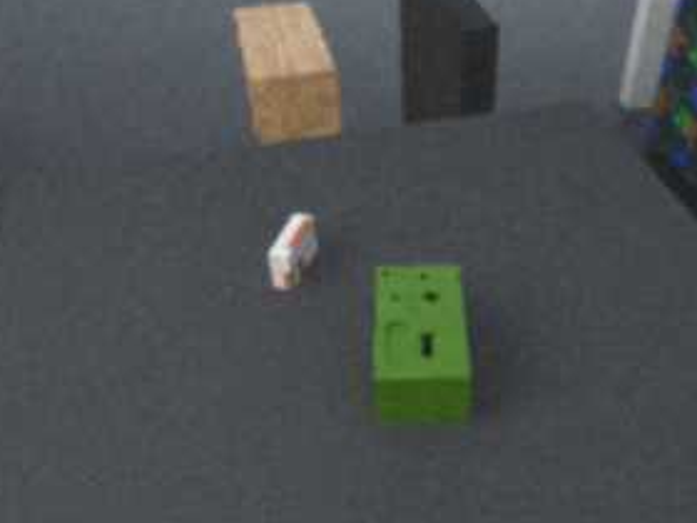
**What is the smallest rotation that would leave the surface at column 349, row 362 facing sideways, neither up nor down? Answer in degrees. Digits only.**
90

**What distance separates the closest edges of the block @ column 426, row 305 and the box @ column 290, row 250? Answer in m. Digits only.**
0.112

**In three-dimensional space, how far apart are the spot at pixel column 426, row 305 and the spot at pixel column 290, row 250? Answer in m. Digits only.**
0.197

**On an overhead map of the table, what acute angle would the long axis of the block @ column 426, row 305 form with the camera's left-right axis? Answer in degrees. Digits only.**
88

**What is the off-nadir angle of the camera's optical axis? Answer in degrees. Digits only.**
52

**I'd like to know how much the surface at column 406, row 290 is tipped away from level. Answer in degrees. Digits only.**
1

